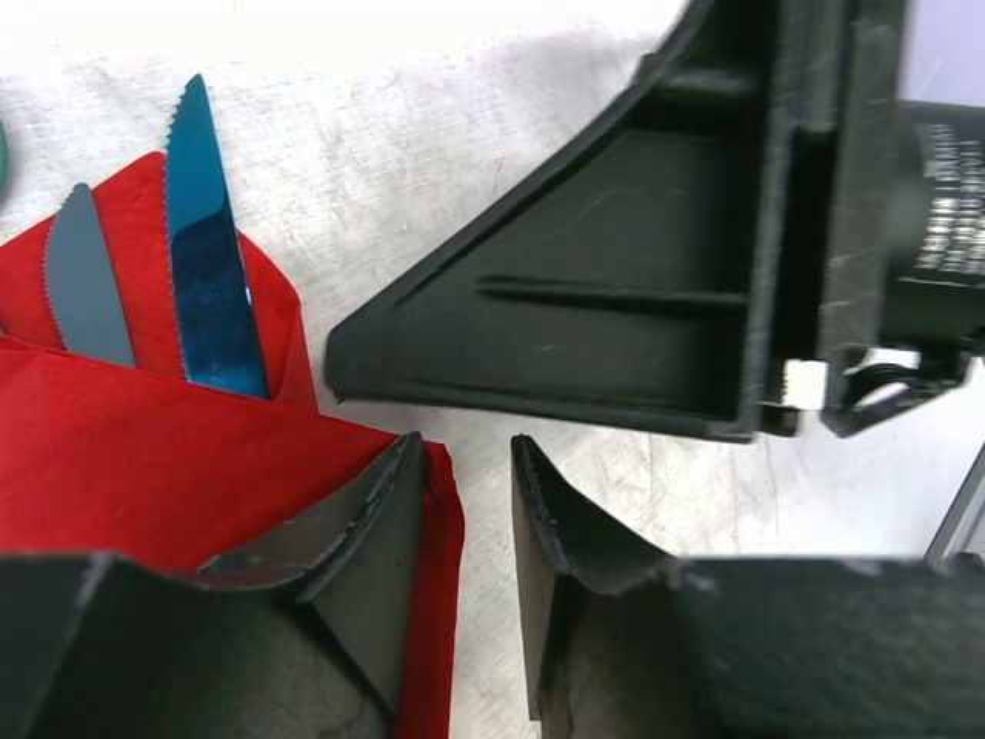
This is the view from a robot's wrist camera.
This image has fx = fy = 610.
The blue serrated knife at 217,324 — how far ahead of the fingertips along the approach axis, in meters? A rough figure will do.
0.03m
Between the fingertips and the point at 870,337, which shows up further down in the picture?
the fingertips
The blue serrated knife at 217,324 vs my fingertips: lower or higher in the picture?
higher
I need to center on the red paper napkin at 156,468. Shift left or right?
left
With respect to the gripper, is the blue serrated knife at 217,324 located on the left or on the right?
left
